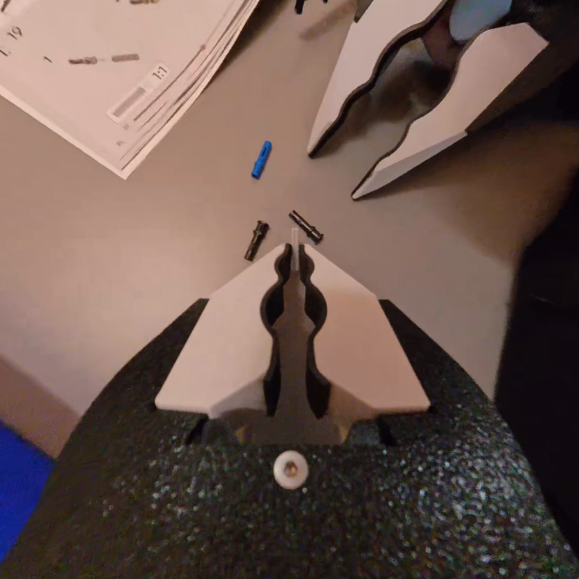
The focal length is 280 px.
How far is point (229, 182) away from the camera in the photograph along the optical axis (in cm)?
16.7

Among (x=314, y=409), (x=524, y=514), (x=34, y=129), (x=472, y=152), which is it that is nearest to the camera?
(x=524, y=514)

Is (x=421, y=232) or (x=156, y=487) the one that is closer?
(x=156, y=487)

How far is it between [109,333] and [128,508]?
126mm

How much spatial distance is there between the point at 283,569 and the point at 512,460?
1.87 inches

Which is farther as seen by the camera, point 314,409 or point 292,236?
point 292,236

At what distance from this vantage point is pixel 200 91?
16.8 centimetres

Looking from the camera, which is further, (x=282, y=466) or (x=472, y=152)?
(x=472, y=152)

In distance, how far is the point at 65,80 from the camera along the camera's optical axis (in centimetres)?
15.6

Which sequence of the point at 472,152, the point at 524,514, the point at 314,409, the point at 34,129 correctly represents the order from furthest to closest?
1. the point at 472,152
2. the point at 34,129
3. the point at 314,409
4. the point at 524,514

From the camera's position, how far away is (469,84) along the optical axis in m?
0.126

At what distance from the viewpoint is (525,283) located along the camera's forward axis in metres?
0.188

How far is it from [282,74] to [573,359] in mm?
242

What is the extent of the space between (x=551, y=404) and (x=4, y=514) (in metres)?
0.259

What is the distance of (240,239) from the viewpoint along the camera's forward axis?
6.52 inches

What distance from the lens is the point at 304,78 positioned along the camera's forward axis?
17.9cm

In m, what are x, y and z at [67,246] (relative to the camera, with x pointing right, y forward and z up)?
(-0.119, 0.152, 0.024)

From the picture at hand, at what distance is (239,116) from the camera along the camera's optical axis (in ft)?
0.560

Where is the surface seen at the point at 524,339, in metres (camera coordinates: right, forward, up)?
(0.150, 0.180, -0.031)

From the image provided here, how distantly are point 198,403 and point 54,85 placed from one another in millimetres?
201

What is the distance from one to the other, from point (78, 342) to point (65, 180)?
0.290ft

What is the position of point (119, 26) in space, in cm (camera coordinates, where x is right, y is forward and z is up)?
(-10.1, 16.0, 15.6)

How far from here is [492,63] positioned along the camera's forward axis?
120 millimetres
